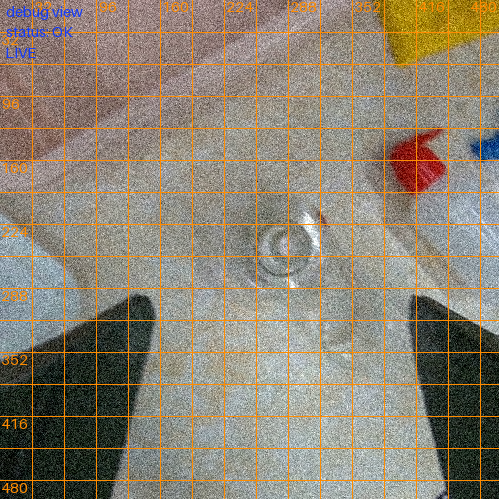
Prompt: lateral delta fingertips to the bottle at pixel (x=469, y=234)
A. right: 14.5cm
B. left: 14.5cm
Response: A.

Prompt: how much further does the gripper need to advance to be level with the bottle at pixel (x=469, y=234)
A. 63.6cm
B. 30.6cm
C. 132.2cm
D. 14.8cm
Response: D.

